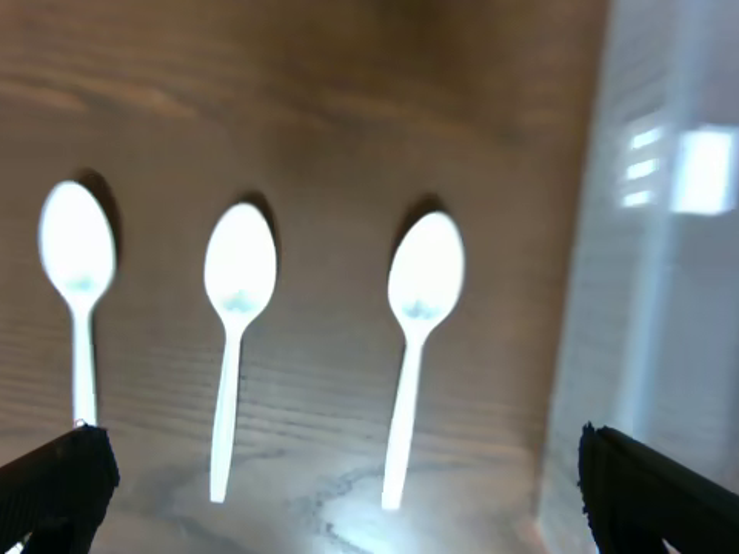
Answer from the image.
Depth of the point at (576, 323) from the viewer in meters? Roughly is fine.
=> 0.28
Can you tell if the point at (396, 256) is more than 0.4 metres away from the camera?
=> no
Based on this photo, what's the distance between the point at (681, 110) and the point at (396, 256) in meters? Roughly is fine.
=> 0.17
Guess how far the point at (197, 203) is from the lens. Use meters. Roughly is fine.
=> 0.27
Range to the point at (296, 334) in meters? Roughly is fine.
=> 0.27
